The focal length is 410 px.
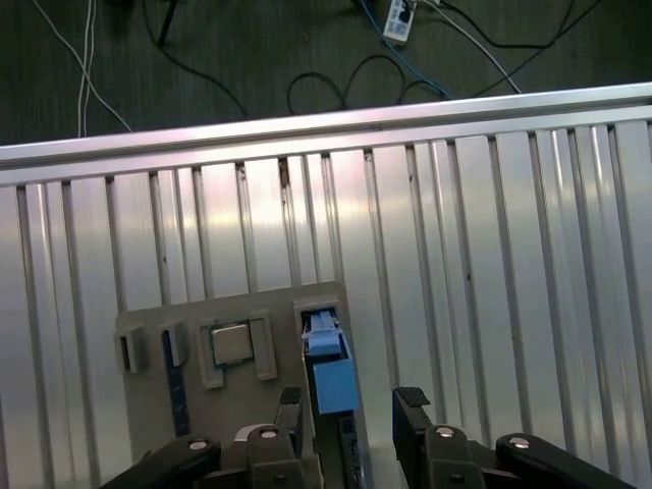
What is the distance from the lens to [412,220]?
0.379 metres

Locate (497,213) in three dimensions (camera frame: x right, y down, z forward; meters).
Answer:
(0.166, -0.034, 0.384)

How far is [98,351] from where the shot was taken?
1.193ft

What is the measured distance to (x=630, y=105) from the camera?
1.280 ft

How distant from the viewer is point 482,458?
0.358 ft

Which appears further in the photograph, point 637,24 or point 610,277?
point 637,24

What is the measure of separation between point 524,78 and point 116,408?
140.2 centimetres

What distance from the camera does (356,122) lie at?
37.7 centimetres

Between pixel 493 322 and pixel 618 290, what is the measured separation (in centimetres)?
12.7

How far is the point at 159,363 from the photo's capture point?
0.358m

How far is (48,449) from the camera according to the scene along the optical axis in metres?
0.362

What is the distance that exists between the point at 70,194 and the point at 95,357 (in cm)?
15.2

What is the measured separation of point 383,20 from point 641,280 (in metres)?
1.136

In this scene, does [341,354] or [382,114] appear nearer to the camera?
[341,354]

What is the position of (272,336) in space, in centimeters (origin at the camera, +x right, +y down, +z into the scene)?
(-4.5, 7.8, 36.0)

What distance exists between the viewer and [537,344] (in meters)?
0.379

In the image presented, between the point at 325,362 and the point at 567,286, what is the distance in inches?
11.33

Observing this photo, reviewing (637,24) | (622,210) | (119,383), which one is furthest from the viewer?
(637,24)

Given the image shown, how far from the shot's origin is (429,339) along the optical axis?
0.378 m

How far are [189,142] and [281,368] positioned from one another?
0.223 m

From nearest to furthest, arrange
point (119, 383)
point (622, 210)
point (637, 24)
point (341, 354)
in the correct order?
1. point (341, 354)
2. point (119, 383)
3. point (622, 210)
4. point (637, 24)

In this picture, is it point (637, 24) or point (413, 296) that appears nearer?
point (413, 296)

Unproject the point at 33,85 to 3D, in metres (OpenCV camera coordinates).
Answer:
(-0.877, -0.496, 1.206)
